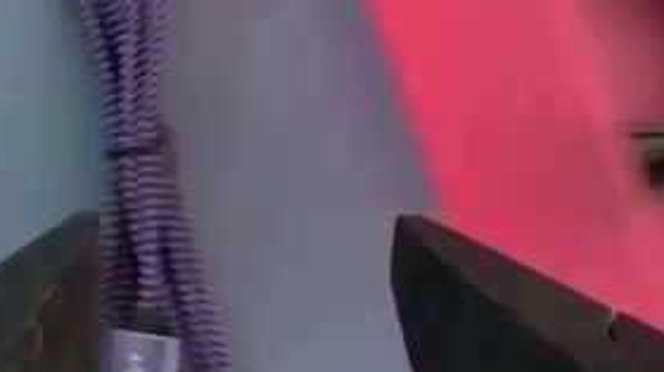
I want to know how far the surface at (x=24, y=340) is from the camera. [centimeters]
Maybe 6.5cm.
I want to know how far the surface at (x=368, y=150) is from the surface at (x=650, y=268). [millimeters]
71mm
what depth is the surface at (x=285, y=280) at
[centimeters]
19.7cm, roughly.
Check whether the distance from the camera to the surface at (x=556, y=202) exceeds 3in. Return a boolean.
true
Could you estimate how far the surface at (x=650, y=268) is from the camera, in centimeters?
16.6cm from the camera.
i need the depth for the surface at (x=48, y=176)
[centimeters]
That's 16.7cm.
